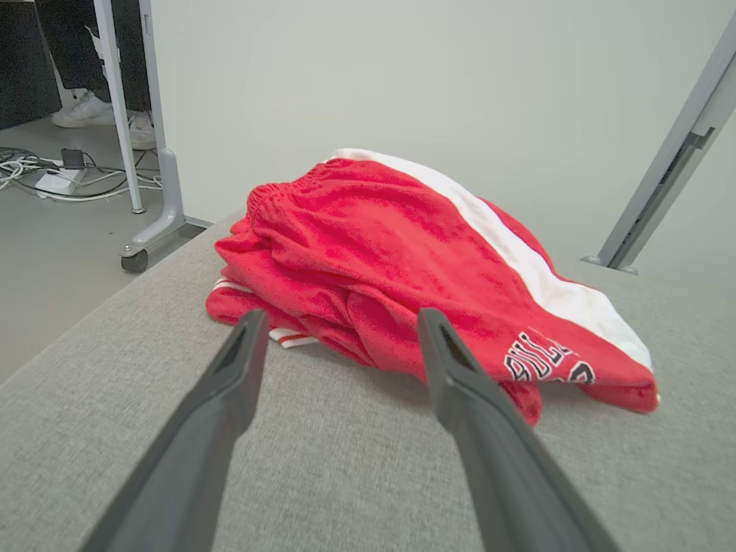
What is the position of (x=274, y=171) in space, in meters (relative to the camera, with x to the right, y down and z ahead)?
(-0.213, -0.237, 0.843)

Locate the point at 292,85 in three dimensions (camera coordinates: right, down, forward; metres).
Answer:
(-0.150, -0.375, 0.727)

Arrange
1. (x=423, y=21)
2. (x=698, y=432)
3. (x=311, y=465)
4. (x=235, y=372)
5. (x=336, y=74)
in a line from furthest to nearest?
1. (x=336, y=74)
2. (x=423, y=21)
3. (x=698, y=432)
4. (x=311, y=465)
5. (x=235, y=372)

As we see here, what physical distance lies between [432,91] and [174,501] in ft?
2.404

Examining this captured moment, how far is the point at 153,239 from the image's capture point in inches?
37.92

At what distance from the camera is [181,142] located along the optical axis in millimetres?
860

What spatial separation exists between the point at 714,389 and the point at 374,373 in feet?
0.824

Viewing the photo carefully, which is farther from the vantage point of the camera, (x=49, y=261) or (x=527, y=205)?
(x=49, y=261)

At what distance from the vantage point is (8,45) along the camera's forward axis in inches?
53.01

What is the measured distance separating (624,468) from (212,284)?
30.4 cm

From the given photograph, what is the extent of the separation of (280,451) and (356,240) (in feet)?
0.416

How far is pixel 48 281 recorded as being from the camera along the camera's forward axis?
2.988ft

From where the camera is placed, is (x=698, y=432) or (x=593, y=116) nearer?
(x=698, y=432)

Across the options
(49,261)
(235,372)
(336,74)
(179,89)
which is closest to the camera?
(235,372)

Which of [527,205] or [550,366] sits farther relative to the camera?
[527,205]

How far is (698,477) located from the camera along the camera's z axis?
0.714ft

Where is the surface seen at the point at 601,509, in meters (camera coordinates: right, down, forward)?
(0.118, 0.118, 0.196)

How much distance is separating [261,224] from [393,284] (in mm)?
109

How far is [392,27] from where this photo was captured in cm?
63.2

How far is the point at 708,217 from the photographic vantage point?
2.233 ft

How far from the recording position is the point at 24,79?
1453 millimetres

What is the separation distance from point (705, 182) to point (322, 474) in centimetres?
79.9

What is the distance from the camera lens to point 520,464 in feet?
0.208
